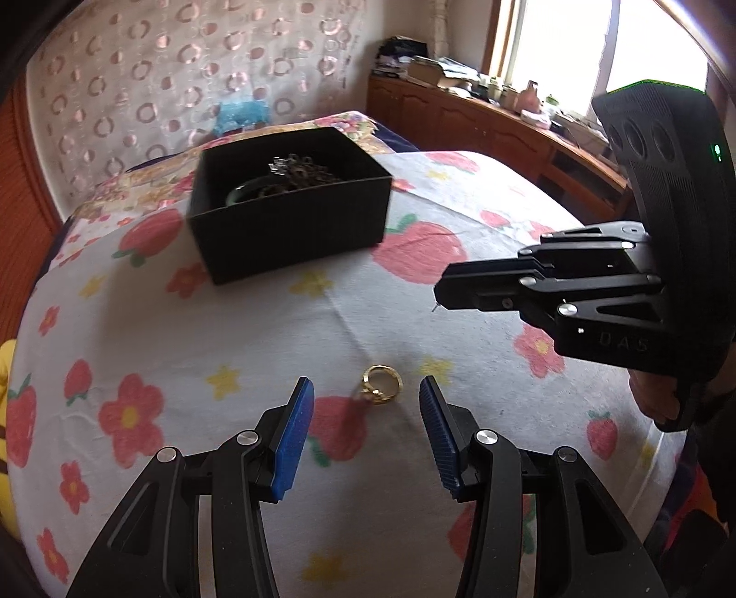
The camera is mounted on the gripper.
| depth at the spot at pixel x=312, y=518 | 4 inches |
| distance from the spot at pixel x=493, y=330 to the spot at pixel x=528, y=201 | 9 inches |
| the spot at pixel x=495, y=101 depth (from camera) | 48 inches |
| camera-to-spot at pixel x=319, y=454 distance | 5 inches |
| the spot at pixel x=348, y=305 camera distance | 7 inches |
| camera-to-spot at pixel x=528, y=201 distance | 12 inches |
| camera depth of the spot at pixel x=493, y=330 | 7 inches |
| the spot at pixel x=462, y=289 camera distance | 5 inches |
